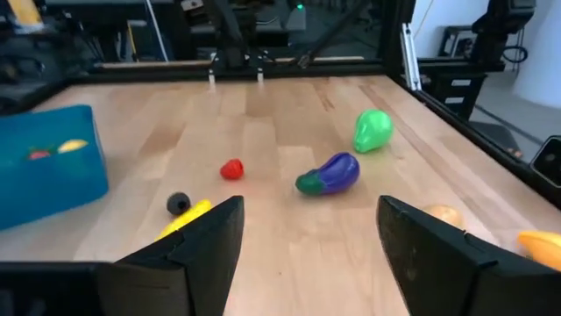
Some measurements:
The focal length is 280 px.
> If this photo were printed on thin paper and viewed from the printed side, on which side would the small yellow fruit near (x=450, y=211) be: left or right?
right
> From the camera's view, does putting your hand on the right side of the purple eggplant and pushing move the purple eggplant toward the small yellow fruit near (x=450, y=211)?
no
> A robot computes the horizontal offset from the purple eggplant to the red strawberry near (x=232, y=169) in image pixels, with x increasing rightward. Is that offset negative or positive?
negative
